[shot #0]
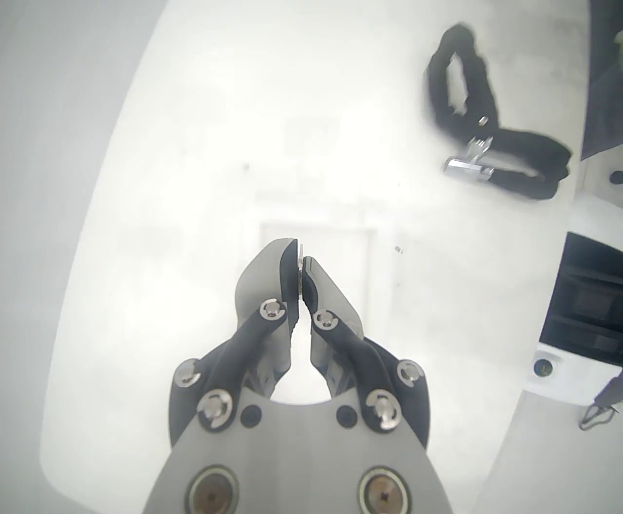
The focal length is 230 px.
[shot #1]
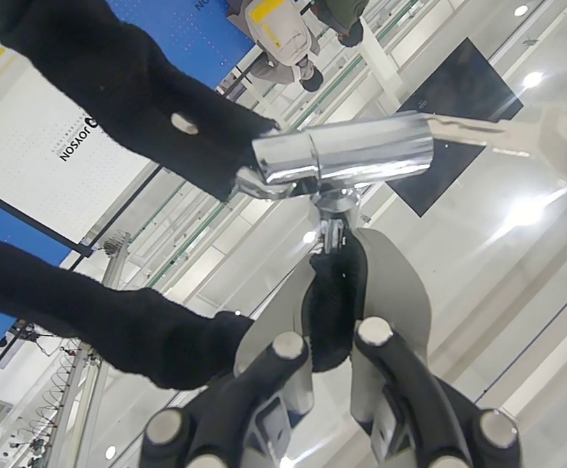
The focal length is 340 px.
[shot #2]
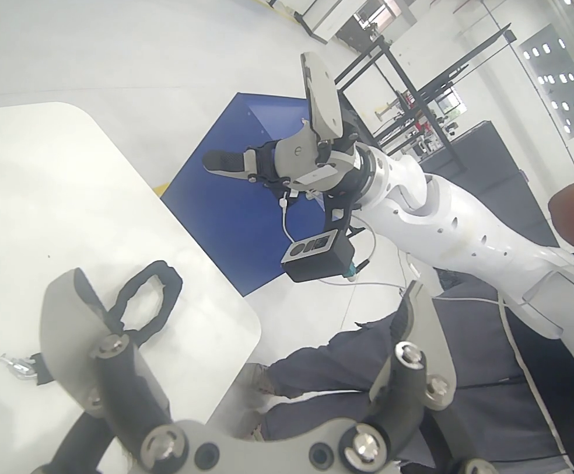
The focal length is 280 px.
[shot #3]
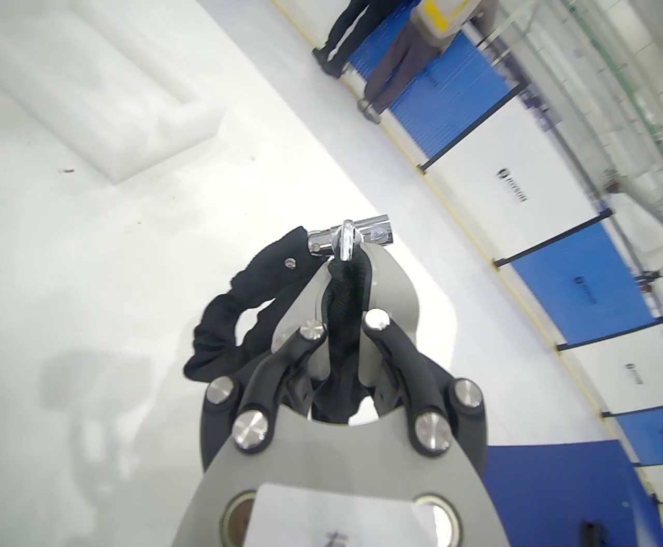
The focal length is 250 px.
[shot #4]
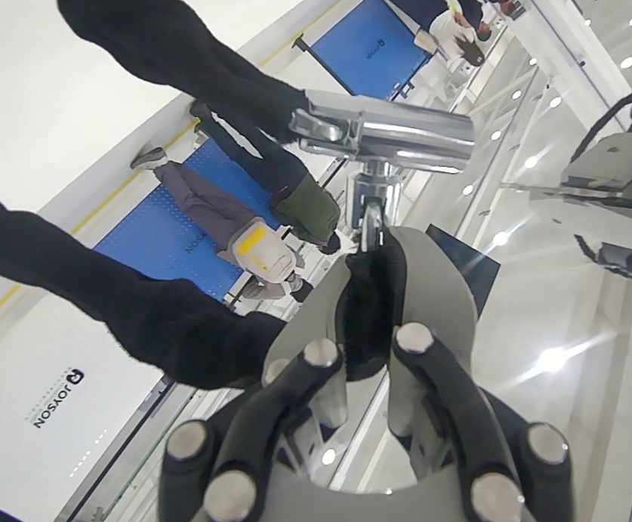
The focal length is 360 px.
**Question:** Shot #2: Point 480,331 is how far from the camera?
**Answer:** It's roughly 492 millimetres from the lens.

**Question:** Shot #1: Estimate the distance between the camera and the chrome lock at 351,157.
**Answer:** Its depth is about 107 millimetres.

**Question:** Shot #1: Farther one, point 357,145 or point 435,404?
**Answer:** Point 357,145, it's more distant.

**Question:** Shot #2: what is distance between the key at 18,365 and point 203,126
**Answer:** Somewhere around 1952 millimetres.

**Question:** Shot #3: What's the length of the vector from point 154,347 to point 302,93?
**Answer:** That's roughly 2325 millimetres.

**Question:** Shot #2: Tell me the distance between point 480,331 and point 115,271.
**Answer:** Approximately 637 millimetres.

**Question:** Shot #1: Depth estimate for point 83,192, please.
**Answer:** It's roughly 2859 millimetres from the lens.

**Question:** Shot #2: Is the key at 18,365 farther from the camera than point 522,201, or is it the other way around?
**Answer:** Point 522,201, it's more distant.

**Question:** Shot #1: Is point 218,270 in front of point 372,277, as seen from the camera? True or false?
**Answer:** False.

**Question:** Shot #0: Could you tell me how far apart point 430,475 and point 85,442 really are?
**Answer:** approx 444 millimetres

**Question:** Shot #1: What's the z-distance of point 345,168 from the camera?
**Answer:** About 108 millimetres from the camera.

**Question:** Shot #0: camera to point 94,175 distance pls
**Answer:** Around 289 millimetres.

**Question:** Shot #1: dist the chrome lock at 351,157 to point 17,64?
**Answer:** Around 3232 millimetres, point to point.

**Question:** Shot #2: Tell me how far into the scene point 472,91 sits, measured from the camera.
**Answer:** 5554 millimetres, roughly.

